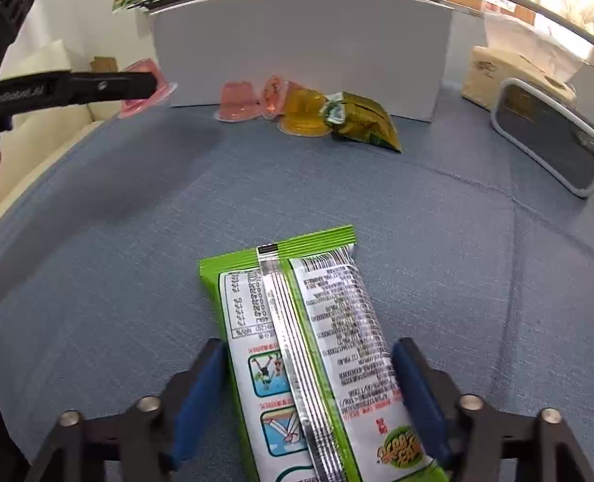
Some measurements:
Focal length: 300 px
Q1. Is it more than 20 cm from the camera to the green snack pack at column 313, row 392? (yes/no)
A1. no

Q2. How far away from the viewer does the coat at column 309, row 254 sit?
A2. coat not found

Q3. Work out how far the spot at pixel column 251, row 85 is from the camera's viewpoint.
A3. roughly 25.0 cm

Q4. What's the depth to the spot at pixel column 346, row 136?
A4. roughly 21.6 cm

